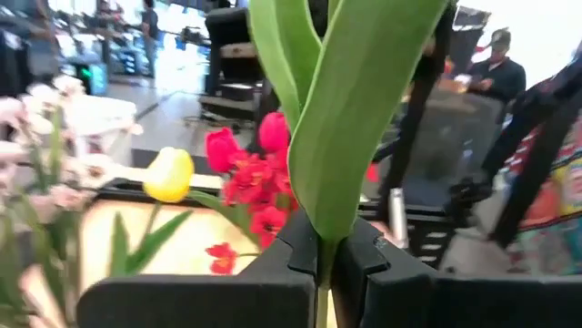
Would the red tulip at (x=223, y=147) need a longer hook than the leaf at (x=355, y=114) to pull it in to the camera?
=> yes
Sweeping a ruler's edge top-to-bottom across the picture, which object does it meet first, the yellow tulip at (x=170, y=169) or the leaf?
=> the leaf
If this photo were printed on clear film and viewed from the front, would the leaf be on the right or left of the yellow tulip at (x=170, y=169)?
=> right
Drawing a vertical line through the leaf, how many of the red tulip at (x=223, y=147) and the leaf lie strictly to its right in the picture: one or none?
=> none
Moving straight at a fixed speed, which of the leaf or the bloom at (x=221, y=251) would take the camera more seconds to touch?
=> the bloom
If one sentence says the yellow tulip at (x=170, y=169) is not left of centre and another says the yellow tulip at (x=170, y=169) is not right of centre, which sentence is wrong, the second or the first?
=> the first
